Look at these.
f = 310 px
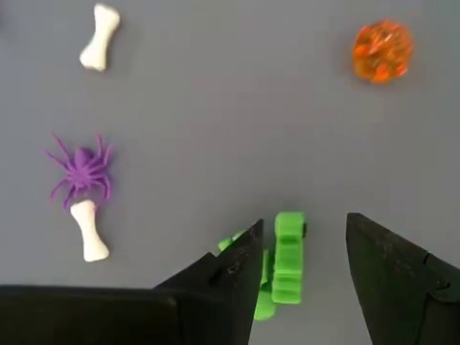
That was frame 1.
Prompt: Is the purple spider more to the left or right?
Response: left

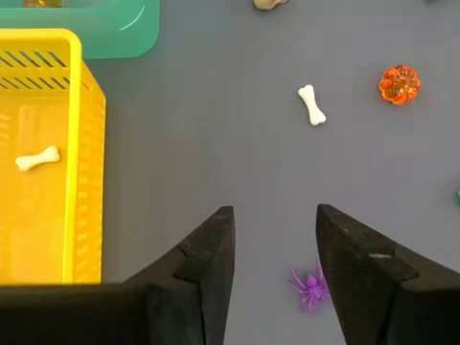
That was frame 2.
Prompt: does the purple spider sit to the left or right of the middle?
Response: right

